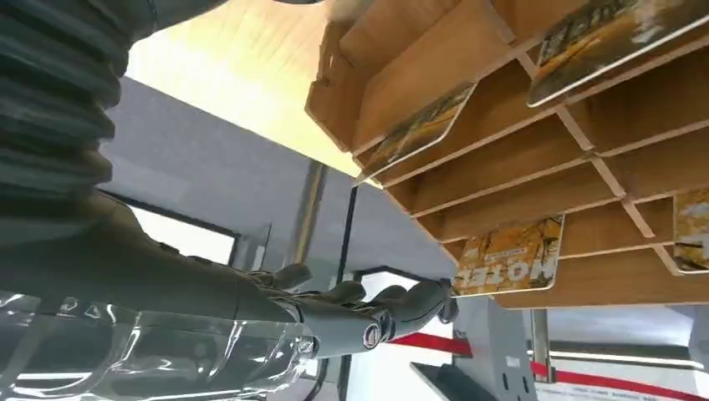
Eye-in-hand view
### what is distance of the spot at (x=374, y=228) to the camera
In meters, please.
2.614 m

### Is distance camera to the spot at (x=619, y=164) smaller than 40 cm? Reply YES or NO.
YES

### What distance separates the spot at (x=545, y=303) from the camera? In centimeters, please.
20.8 cm

